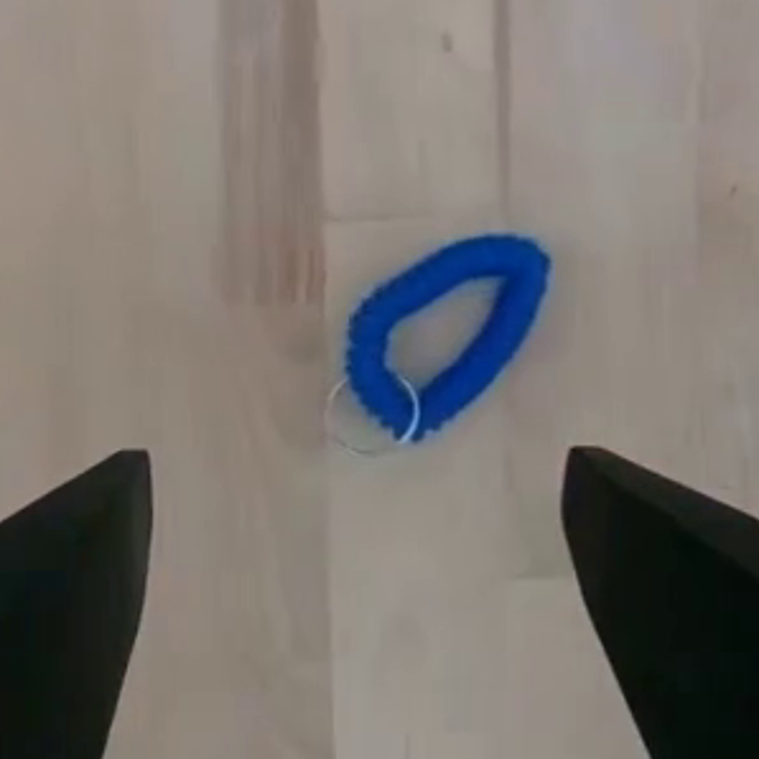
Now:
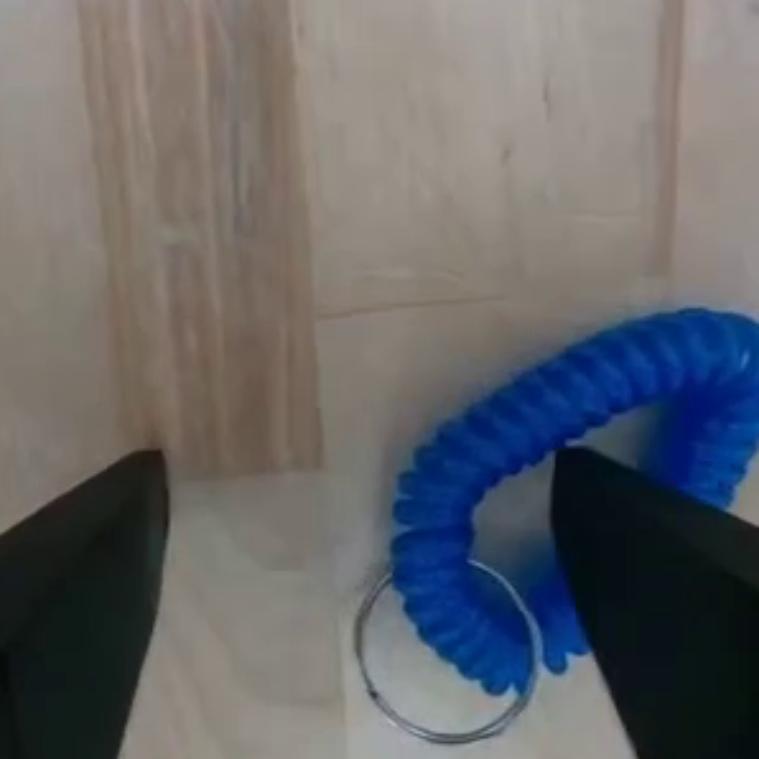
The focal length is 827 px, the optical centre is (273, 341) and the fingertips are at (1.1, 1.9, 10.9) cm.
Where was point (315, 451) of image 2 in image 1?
[319, 294]
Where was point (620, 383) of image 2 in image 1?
[464, 267]
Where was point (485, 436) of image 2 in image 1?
[396, 295]
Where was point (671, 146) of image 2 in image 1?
[505, 145]
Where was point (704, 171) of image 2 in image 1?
[524, 159]
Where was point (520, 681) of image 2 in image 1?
[407, 428]
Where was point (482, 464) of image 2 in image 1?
[394, 309]
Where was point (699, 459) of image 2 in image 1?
[505, 310]
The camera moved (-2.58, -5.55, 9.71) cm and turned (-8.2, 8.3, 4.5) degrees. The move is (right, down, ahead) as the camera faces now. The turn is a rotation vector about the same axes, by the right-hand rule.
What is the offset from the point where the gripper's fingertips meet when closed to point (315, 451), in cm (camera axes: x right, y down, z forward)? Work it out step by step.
In image 1: (319, 294)
Lens distortion: small
With the camera's turn undone = (319, 294) rotated by (8.2, -8.3, -4.5) degrees = (190, 174)
Parallax in y = 174 - 451 = -277 px
Pixels from centre = 174 - 341 = -167 px
Depth = (focal length · move down - pixels from centre · move ahead) / parallax = (827 · (-5.55) - (-167) · 9.71) / (-277) = (-4589.85 - (-1621.57)) / (-277) = -2968.28 / (-277) = 10.7 cm
Right of the camera = (x - centre x) · depth / focal length = (315 - 273) · 10.7 / 827 = 0.5 cm
Down from the camera = (y - centre y) · depth / focal length = (451 - 341) · 10.7 / 827 = 1.4 cm
Offset = (right, down, depth) - fingertips = (0.5, 1.4, 10.7) - (1.1, 1.9, 10.9) = (-0.6, -0.5, -0.2) cm
Between the fingers? yes
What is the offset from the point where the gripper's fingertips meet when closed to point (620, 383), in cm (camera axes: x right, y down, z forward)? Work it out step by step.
In image 1: (464, 267)
Lens distortion: small
With the camera's turn undone = (464, 267) rotated by (8.2, -8.3, -4.5) degrees = (333, 138)
Parallax in x = 333 - 620 = -287 px
Pixels from centre = 333 - 273 = 60 px
Depth = (focal length · move right - pixels from centre · move ahead) / parallax = (827 · (-2.58) - 60 · 9.71) / (-287) = (-2133.66 - 582.6) / (-287) = -2716.26 / (-287) = 9.5 cm
Right of the camera = (x - centre x) · depth / focal length = (620 - 273) · 9.5 / 827 = 4.0 cm
Down from the camera = (y - centre y) · depth / focal length = (383 - 341) · 9.5 / 827 = 0.5 cm
Offset = (right, down, depth) - fingertips = (4.0, 0.5, 9.5) - (1.1, 1.9, 10.9) = (2.9, -1.4, -1.4) cm
Between the fingers? no
